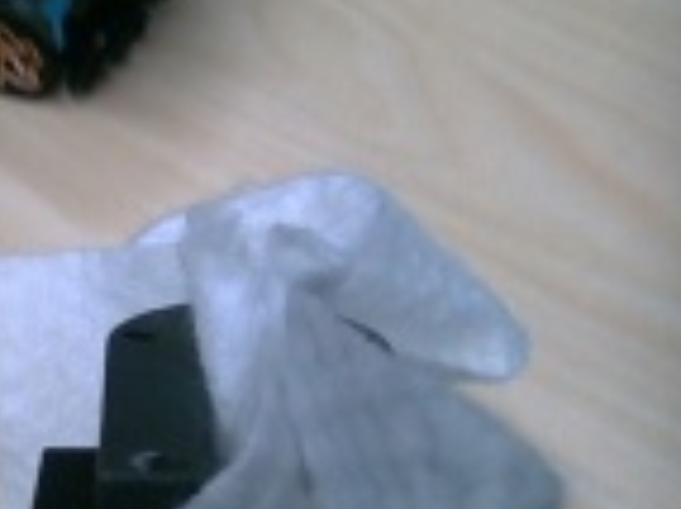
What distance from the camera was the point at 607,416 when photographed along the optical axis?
17.0 cm

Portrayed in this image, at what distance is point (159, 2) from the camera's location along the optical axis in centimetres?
22.6

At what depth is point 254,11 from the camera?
0.745ft

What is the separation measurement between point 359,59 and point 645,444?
96 mm

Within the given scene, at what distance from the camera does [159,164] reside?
7.74 inches

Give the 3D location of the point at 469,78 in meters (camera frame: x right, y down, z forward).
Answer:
(0.024, -0.035, 0.218)

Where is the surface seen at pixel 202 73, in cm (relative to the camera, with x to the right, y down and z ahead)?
(-2.9, -3.7, 21.4)

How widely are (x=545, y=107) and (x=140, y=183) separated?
80mm

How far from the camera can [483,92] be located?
21.6 cm

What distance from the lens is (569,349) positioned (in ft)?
0.58

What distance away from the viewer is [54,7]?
19.0cm

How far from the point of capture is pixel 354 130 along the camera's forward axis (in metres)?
0.21

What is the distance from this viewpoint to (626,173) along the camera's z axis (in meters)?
0.20

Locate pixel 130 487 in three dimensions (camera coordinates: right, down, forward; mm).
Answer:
(-16, 18, 79)
